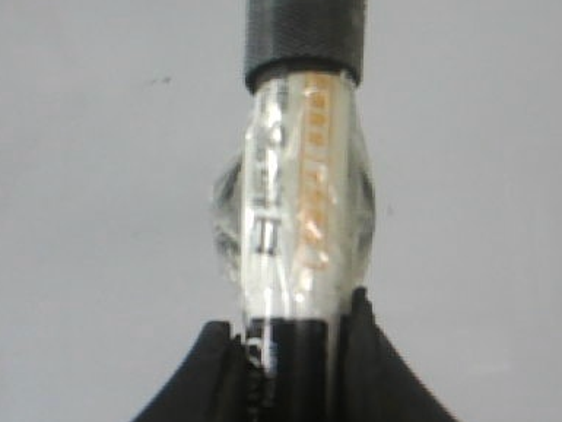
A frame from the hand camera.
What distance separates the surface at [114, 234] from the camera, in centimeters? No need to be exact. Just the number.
30
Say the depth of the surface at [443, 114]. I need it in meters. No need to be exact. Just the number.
0.28
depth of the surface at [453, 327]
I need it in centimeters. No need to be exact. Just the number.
32
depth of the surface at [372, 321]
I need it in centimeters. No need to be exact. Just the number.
12
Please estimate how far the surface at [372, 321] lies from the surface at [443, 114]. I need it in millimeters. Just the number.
182
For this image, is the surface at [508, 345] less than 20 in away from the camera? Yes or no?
Yes
